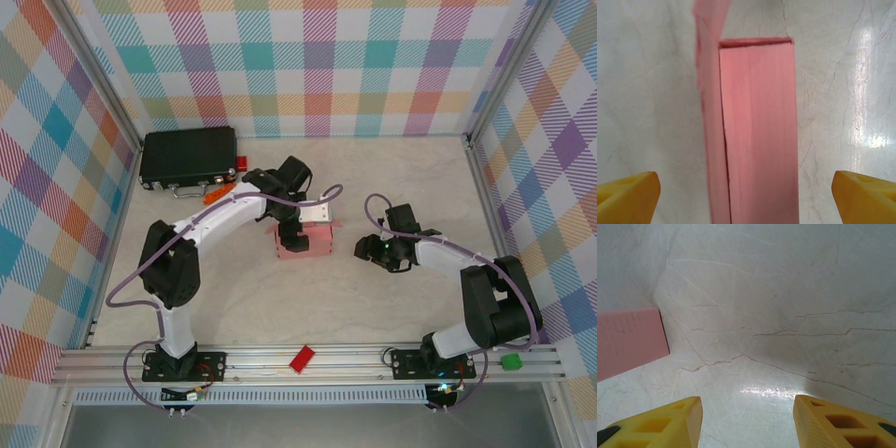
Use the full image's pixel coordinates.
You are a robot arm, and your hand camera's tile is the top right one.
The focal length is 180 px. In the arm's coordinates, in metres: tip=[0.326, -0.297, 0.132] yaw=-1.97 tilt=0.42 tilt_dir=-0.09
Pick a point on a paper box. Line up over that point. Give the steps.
Paper box: pixel (758, 116)
Where the gripper would land: (746, 178)
Gap right in the image ≈ 0.007 m
Gap up in the image ≈ 0.033 m
Image right, in the arm's axes = (cos(yaw), sin(yaw)) = (cos(-1.97), sin(-1.97)) = (-0.389, -0.921)
Image up, in the arm's axes = (-sin(yaw), cos(yaw)) = (0.921, -0.389)
Move = gap right × image right + gap up × image up = 0.007 × (-0.389, -0.921) + 0.033 × (0.921, -0.389) = (0.028, -0.019) m
Goal = tip + move = (0.326, -0.297) + (0.028, -0.019) = (0.354, -0.316) m
Distance to move = √(0.028² + (-0.019)²) = 0.034 m
Lined up before the move (within 0.02 m)? 0.034 ≥ 0.02, so no
